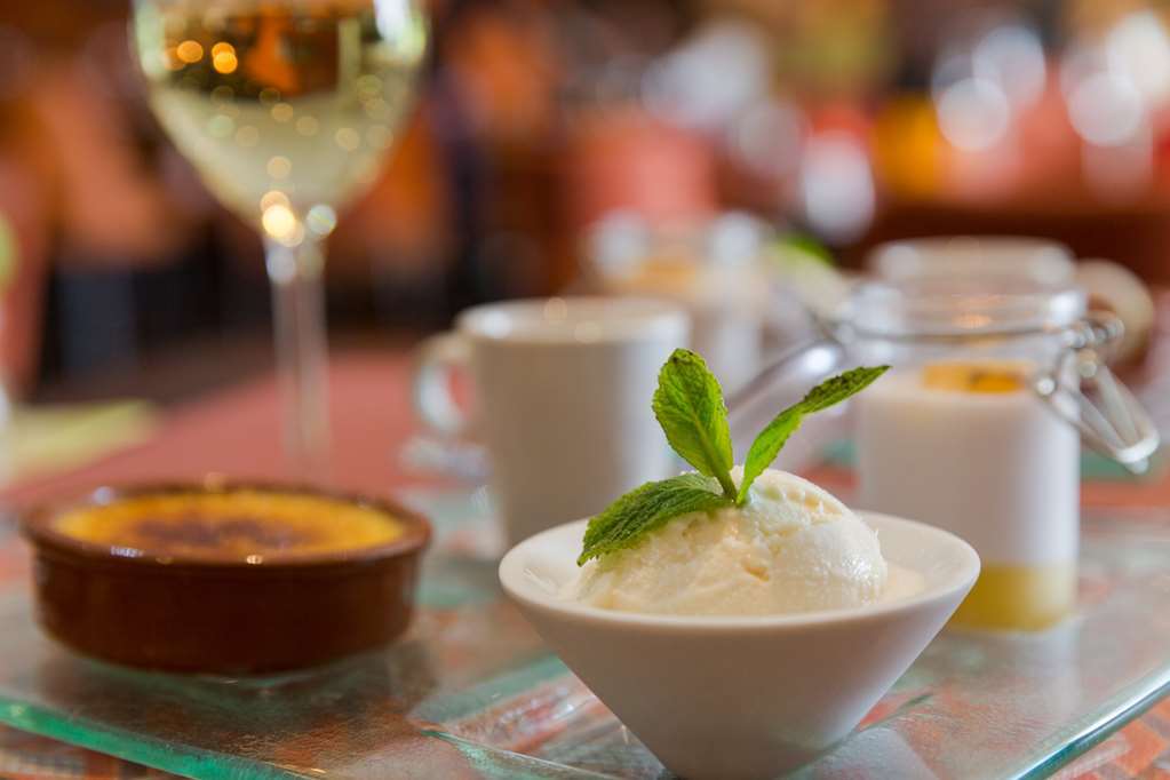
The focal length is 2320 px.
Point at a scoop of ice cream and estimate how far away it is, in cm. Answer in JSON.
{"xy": [746, 559], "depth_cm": 48.3}
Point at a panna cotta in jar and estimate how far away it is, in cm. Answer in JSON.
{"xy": [980, 479], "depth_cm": 58.8}
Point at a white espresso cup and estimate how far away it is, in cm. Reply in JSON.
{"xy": [555, 400], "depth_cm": 64.7}
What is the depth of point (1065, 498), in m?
0.60
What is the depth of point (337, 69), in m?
0.67
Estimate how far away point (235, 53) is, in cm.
66.0
